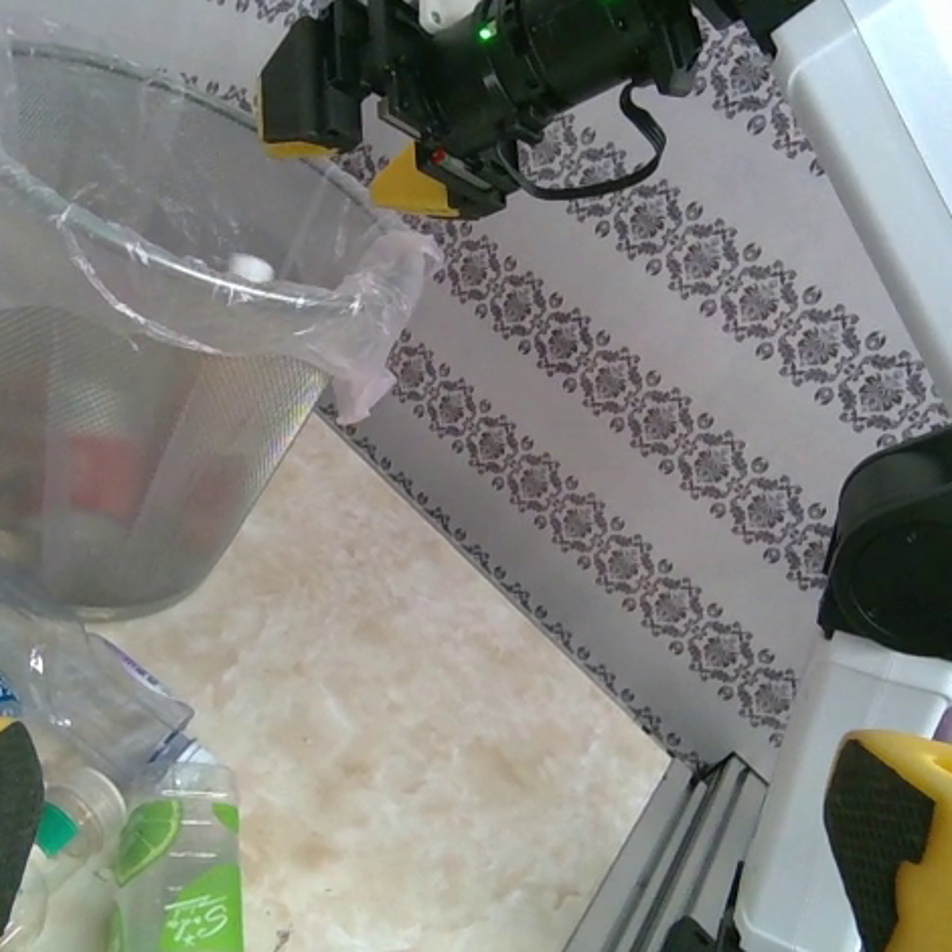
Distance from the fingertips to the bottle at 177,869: 0.341 m.
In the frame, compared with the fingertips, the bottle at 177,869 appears lower.
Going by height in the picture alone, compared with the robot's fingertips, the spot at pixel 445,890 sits lower.
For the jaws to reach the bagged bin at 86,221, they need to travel 0.149 m to the left, 0.020 m up and 0.282 m forward.
